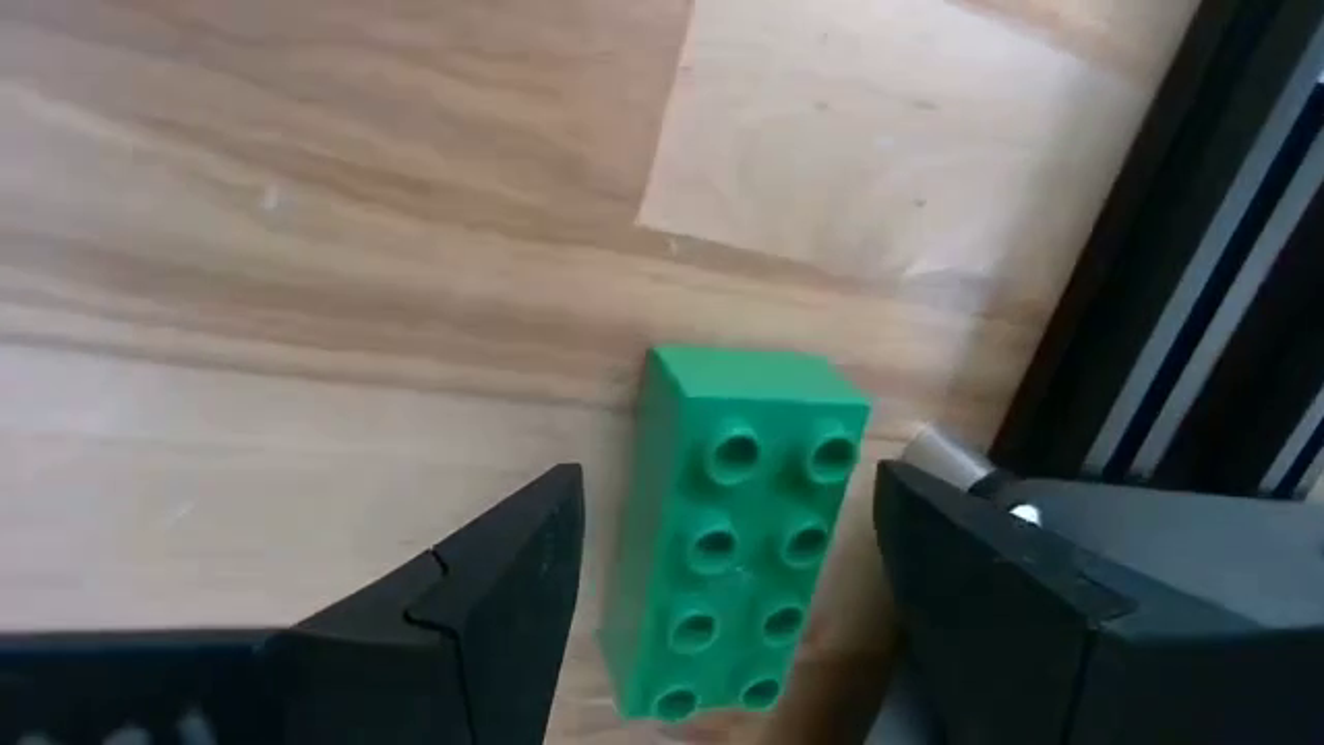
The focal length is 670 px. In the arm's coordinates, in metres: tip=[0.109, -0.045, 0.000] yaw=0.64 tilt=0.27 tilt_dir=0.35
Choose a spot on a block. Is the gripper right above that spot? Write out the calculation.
Block: pixel (751, 414)
Where the gripper would land: (740, 487)
Error right in the image ≈ 0.000 m
Error up in the image ≈ 0.015 m
Image right, in the arm's axes = (cos(yaw), sin(yaw)) = (cos(0.64), sin(0.64)) = (0.802, 0.597)
Image up, in the arm's axes = (-sin(yaw), cos(yaw)) = (-0.597, 0.802)
Move = error right · image right + error up · image up = 0.000 · (0.802, 0.597) + 0.015 · (-0.597, 0.802) = (-0.009, 0.012) m
New position = tip + move = (0.109, -0.045) + (-0.009, 0.012) = (0.100, -0.033) m
Distance to move = √((-0.009)² + 0.012²) = 0.015 m
Lined up (within 0.02 m)? 0.015 < 0.02, so yes
